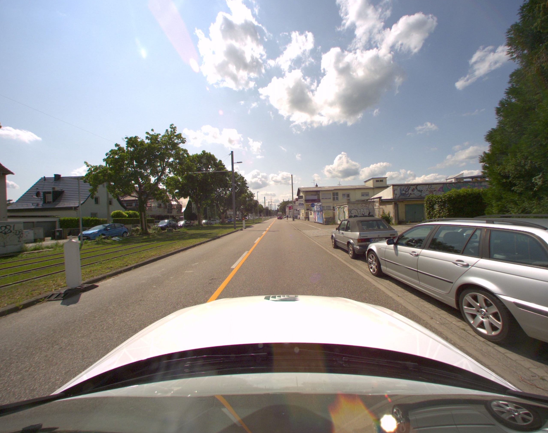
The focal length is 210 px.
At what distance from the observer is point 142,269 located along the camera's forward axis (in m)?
7.10

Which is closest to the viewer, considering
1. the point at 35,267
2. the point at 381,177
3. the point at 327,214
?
the point at 35,267

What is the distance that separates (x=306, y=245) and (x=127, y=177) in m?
20.8

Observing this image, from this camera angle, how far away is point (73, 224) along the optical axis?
27.6m

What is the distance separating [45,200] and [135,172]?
23.2 metres

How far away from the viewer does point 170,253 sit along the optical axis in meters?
9.64

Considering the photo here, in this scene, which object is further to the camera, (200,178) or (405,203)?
(200,178)

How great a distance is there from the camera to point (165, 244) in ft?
44.8

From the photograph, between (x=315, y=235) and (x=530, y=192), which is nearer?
(x=530, y=192)

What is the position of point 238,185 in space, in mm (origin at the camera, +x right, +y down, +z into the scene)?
(-8828, -7672, 52938)

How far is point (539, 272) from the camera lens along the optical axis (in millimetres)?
2008

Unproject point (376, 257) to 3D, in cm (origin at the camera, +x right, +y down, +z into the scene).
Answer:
(251, 98, 502)

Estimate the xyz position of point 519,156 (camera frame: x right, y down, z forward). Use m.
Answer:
(8.29, -2.00, 6.86)

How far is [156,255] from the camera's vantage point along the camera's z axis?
29.6 feet

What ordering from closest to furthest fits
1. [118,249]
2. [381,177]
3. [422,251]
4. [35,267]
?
[422,251]
[35,267]
[118,249]
[381,177]

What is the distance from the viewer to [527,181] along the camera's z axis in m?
6.97

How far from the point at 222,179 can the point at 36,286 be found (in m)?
32.3

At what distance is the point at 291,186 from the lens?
56.0 meters

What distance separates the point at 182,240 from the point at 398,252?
48.6ft

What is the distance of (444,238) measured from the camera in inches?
135

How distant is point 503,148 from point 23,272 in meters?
18.6

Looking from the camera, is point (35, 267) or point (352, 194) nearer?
point (35, 267)

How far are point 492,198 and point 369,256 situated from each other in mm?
7640
